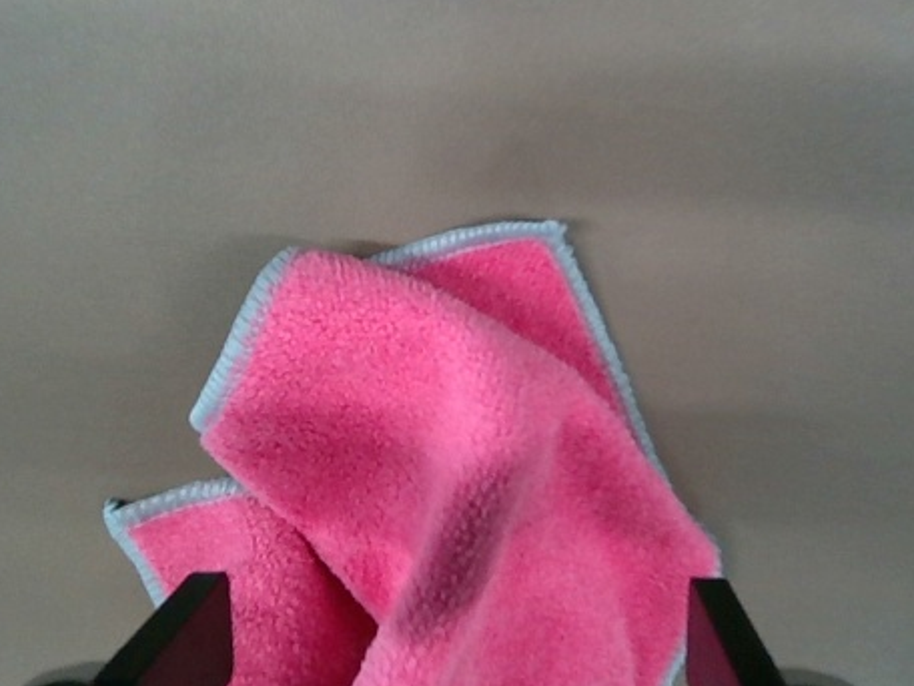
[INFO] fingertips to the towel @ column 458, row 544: left by 0.3 cm, up by 0.5 cm and forward by 1.4 cm
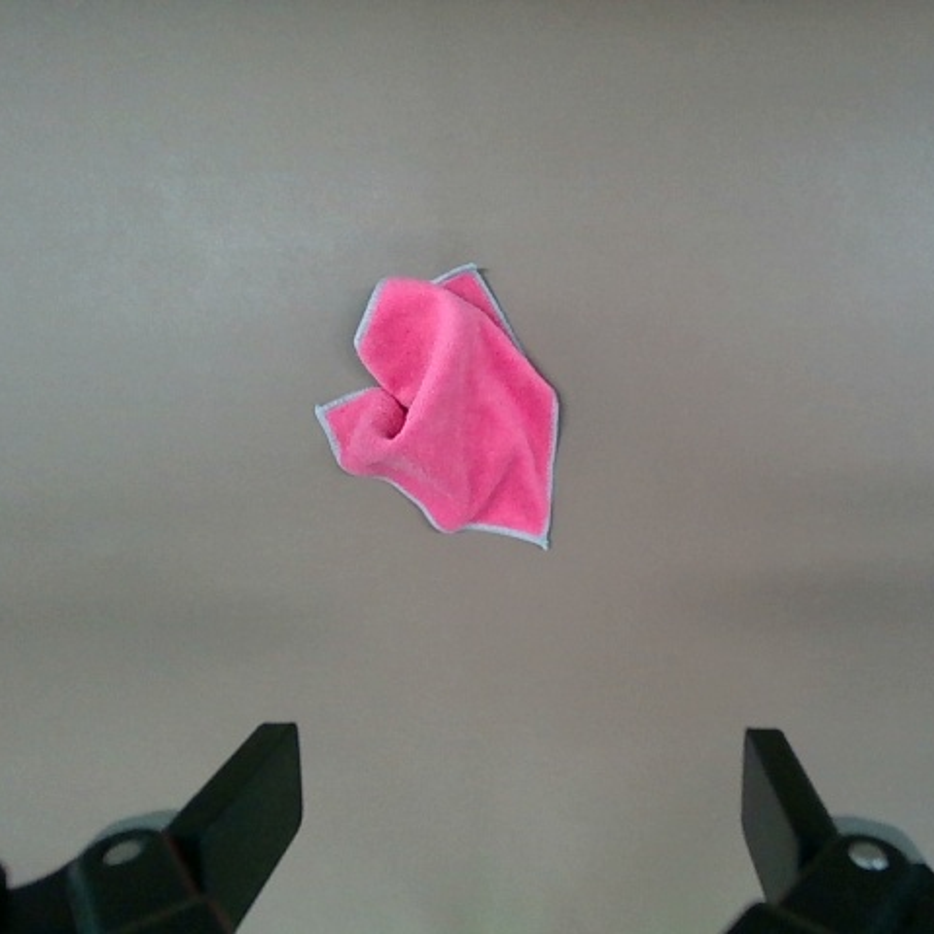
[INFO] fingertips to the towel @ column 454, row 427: left by 7.5 cm, up by 4.6 cm and forward by 38.8 cm
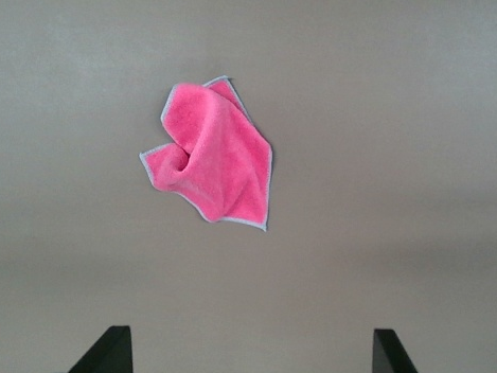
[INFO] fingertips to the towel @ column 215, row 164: left by 7.5 cm, up by 4.6 cm and forward by 38.9 cm
